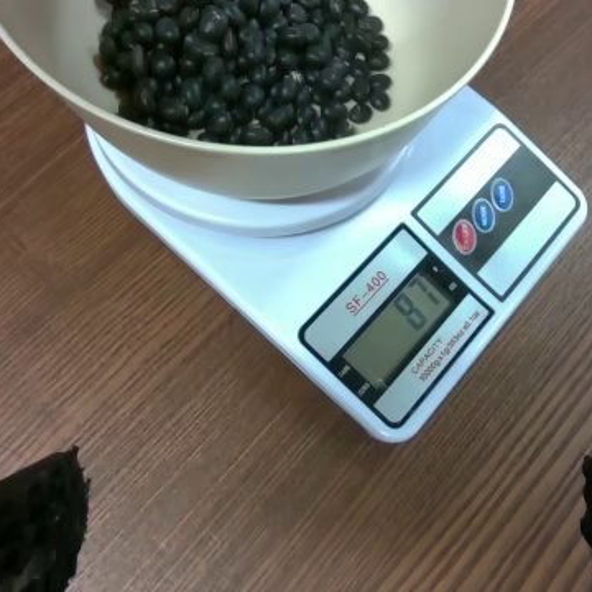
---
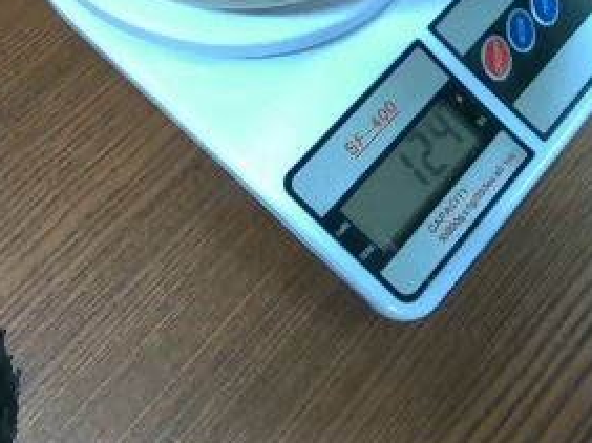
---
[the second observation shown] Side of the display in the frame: right.
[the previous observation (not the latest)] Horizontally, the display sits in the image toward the right.
